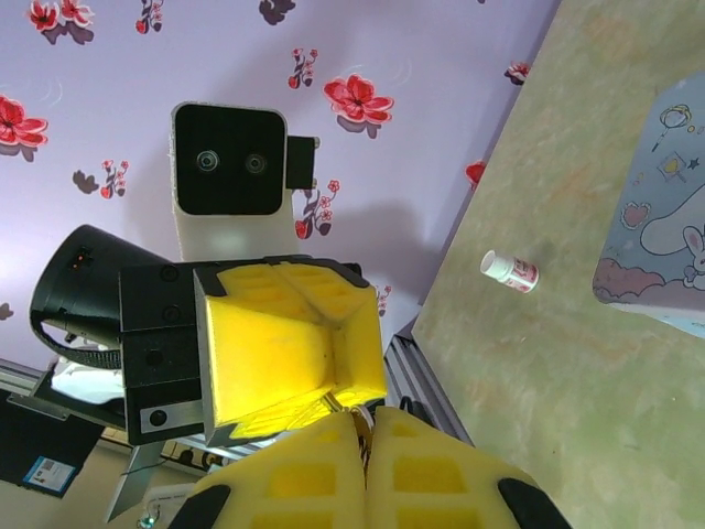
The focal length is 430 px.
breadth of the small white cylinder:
2.8 cm.
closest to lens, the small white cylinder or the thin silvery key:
The thin silvery key.
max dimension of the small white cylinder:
5.7 cm.
